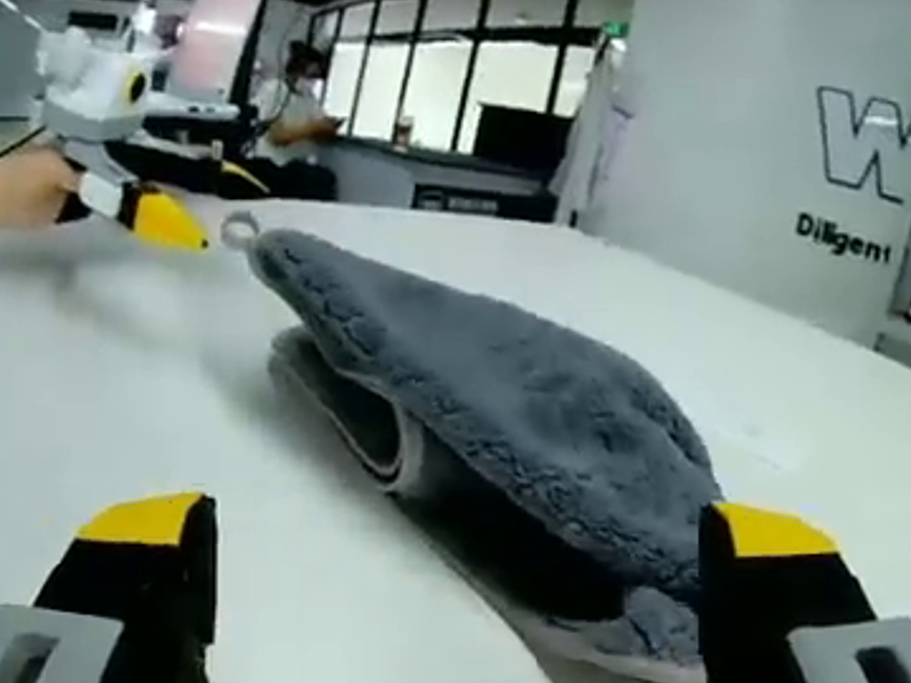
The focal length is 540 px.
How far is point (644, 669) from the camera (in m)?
0.117
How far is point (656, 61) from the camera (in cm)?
247.1
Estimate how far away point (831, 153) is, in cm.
194.5
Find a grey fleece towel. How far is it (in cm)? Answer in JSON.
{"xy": [580, 443], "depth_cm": 19.3}
